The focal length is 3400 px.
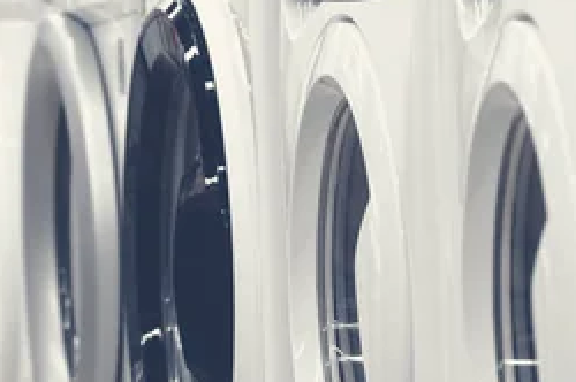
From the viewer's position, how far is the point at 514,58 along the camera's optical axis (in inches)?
117

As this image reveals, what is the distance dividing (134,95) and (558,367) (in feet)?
3.94

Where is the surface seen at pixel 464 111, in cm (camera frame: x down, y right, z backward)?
(-7, 16, -317)

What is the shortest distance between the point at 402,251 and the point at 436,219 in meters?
0.05

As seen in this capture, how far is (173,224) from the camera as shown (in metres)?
3.96

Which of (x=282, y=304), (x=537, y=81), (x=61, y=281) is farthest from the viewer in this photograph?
(x=61, y=281)

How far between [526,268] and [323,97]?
472 millimetres

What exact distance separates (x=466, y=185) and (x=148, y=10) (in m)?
1.06

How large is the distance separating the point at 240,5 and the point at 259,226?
25 centimetres

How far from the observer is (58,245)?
15.3 feet

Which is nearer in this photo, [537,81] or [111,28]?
[537,81]

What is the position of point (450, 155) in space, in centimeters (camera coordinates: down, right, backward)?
(-3, 15, -325)

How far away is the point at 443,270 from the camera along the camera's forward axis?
3270 mm

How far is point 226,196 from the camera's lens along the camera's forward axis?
12.2 feet

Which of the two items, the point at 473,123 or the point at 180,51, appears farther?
the point at 180,51

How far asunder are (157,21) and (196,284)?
0.30m

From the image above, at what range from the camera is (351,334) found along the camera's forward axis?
3.59m

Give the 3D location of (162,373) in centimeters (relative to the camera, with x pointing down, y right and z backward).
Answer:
(21, -15, -399)

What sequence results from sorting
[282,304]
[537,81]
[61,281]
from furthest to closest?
[61,281] → [282,304] → [537,81]

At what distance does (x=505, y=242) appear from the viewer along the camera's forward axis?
3.15 m

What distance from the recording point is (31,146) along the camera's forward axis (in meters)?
4.59

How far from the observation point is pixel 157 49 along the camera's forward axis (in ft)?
12.9
